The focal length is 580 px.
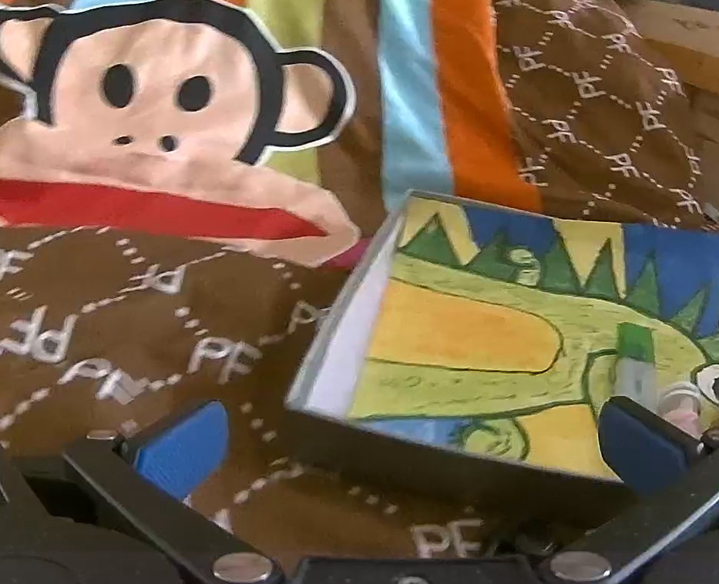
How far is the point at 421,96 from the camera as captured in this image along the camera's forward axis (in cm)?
53.6

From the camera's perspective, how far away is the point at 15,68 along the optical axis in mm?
381

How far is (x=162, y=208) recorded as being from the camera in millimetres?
379

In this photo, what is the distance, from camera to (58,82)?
39.7 centimetres

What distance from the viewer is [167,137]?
414 millimetres

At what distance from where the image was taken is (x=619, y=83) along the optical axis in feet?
1.76

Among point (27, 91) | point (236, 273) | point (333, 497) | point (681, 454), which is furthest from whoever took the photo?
point (27, 91)

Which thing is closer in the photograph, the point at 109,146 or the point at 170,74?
the point at 109,146

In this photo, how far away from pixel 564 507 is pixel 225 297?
20.3cm

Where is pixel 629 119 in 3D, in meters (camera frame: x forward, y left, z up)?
(0.529, -0.277, 0.177)

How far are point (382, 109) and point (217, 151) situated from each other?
0.561 feet

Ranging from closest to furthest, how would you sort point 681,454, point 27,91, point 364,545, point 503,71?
point 681,454
point 364,545
point 27,91
point 503,71

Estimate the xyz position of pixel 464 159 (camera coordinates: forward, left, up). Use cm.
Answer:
(51.0, -9.5, 12.1)

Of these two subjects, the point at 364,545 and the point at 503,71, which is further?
the point at 503,71

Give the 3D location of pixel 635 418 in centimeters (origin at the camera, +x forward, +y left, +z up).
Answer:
(11.0, -5.8, -2.8)

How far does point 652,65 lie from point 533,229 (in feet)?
1.01

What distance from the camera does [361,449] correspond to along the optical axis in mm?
229

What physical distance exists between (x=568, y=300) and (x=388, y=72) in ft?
0.97

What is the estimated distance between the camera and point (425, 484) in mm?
229

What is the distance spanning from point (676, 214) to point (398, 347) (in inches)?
13.59

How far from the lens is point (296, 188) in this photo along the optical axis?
446mm

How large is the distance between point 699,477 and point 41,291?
30.0 cm

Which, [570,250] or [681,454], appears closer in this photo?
[681,454]
